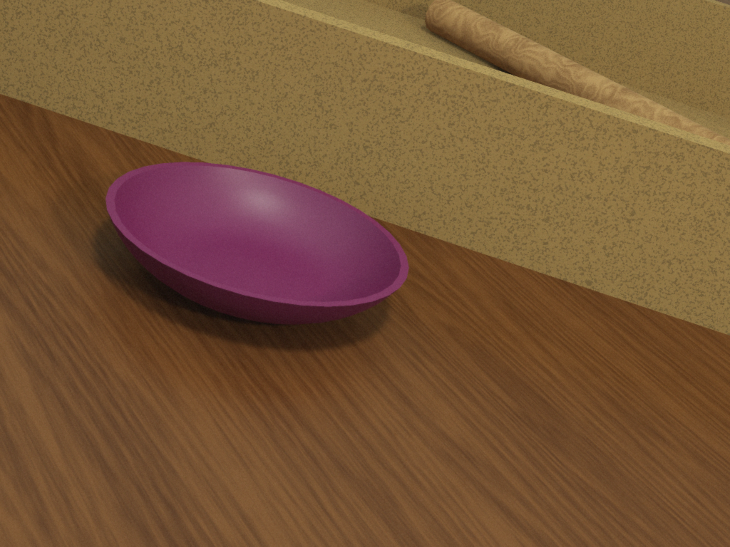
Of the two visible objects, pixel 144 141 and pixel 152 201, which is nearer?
pixel 152 201

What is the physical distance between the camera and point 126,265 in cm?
44.4

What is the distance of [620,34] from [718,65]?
0.071 meters

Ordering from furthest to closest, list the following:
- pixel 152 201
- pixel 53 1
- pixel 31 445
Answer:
pixel 53 1
pixel 152 201
pixel 31 445

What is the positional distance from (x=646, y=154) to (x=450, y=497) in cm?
20.7

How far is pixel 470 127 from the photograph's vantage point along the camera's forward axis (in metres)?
0.525

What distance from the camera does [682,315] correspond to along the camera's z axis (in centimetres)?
54.0

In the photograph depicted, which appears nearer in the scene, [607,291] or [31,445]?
[31,445]

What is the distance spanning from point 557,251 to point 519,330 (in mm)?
66

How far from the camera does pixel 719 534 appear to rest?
1.288 ft

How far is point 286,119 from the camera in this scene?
53.8 cm

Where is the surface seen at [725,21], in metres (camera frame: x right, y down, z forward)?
(0.247, -0.173, 0.865)

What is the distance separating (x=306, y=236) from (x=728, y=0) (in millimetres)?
1069

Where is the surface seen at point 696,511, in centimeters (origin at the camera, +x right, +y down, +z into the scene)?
(10.5, 7.6, 40.1)

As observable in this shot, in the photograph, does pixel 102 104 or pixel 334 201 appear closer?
pixel 334 201

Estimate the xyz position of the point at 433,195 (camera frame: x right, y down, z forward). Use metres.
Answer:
(0.029, -0.033, 0.539)

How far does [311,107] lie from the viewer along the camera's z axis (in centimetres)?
53.4

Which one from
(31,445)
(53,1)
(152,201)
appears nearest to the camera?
(31,445)

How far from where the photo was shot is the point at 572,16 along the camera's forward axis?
34.70 inches

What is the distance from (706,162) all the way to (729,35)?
390 millimetres

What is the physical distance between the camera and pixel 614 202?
0.527 m

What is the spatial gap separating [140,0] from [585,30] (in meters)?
0.436

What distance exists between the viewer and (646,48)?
2.890 ft
